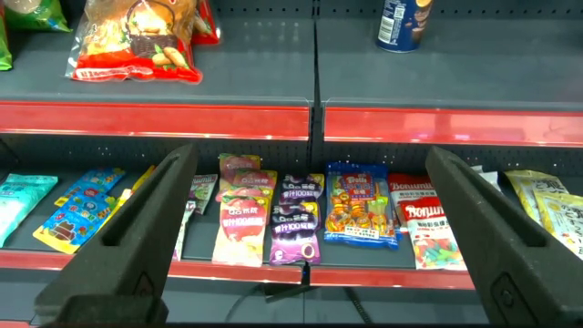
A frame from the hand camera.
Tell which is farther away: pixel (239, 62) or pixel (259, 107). Of pixel (239, 62) and pixel (259, 107), the more distant from the viewpoint is pixel (239, 62).
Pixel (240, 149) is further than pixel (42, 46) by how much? In this image, pixel (240, 149) is behind pixel (42, 46) by roughly 31.4 centimetres.
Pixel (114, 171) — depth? The picture puts pixel (114, 171) at a depth of 81.9 centimetres.
